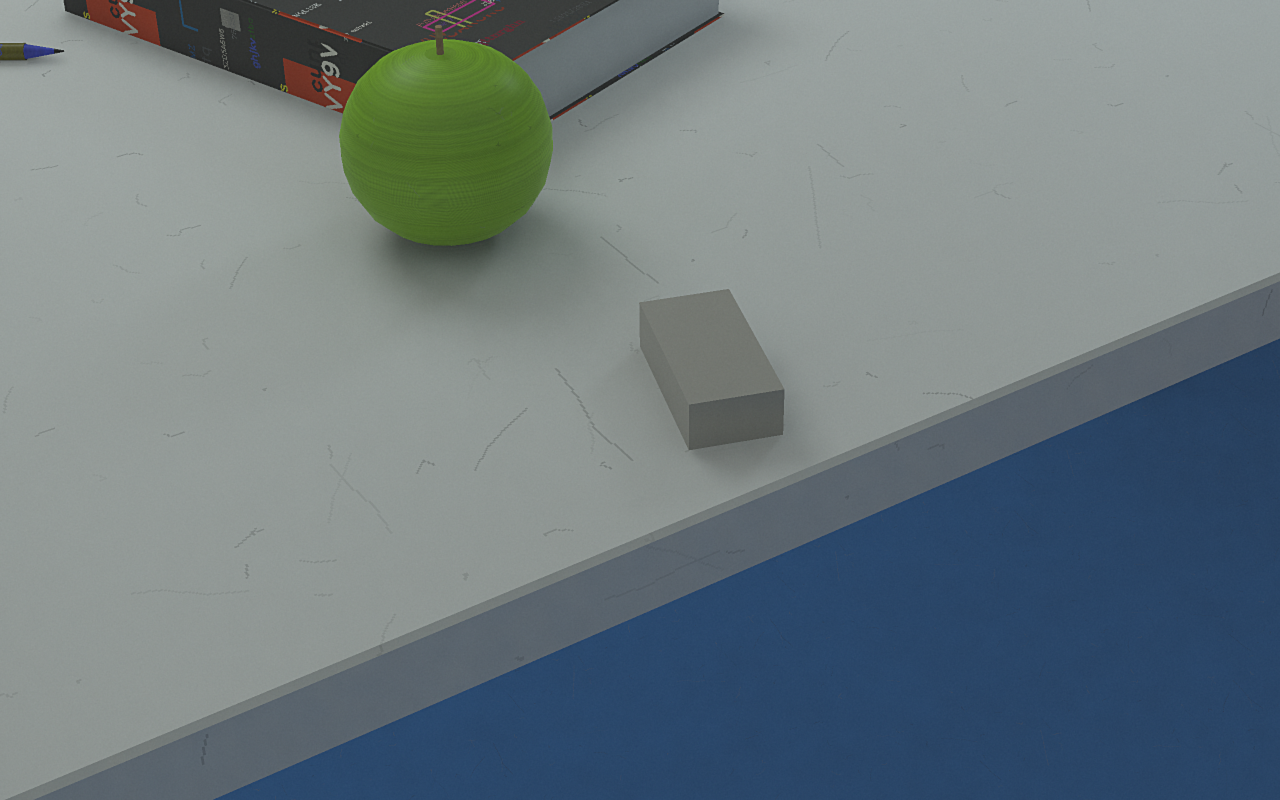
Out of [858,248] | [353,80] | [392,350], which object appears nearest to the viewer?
[392,350]

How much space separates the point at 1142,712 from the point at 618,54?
121.4 cm

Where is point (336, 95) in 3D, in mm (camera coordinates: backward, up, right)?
(-860, 121, -120)

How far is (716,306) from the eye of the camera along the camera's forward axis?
711 mm

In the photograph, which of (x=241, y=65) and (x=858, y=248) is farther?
(x=241, y=65)

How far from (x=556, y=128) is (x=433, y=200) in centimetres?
12.3

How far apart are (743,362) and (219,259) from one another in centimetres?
20.6

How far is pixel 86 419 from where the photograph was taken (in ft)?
2.275

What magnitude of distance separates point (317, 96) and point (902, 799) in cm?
113.5

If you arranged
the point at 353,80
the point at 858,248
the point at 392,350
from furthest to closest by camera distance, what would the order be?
the point at 353,80 → the point at 858,248 → the point at 392,350

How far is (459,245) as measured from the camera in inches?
30.66

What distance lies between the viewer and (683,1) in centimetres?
90.7

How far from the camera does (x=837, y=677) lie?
6.458 feet

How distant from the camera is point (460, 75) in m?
0.740

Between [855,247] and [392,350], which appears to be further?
[855,247]

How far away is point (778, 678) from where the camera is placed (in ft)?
6.458

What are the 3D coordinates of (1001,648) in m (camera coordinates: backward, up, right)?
(-1.998, -0.229, 0.332)

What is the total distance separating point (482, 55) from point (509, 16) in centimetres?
10.4

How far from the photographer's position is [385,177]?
74.0 centimetres

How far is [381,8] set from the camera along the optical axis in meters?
0.859

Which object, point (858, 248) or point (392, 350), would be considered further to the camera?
point (858, 248)

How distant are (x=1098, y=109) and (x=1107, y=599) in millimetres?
1260

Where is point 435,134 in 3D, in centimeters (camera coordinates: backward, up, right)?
(-73.2, 9.0, -6.9)
